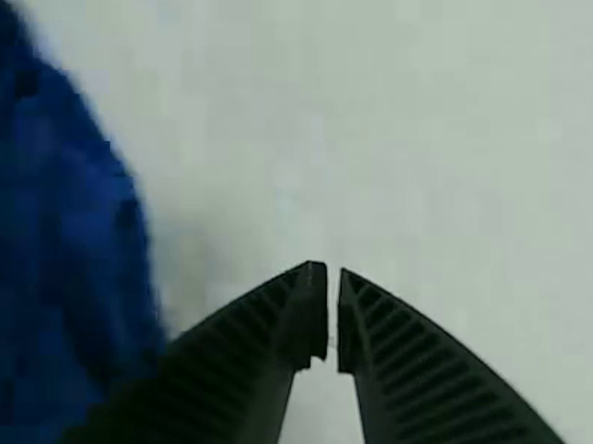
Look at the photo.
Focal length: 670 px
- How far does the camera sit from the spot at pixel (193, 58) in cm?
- approximately 17.3 centimetres
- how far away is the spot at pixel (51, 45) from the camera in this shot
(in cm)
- approximately 17.7 centimetres
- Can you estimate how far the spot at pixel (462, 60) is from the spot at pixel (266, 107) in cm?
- approximately 5.1 centimetres
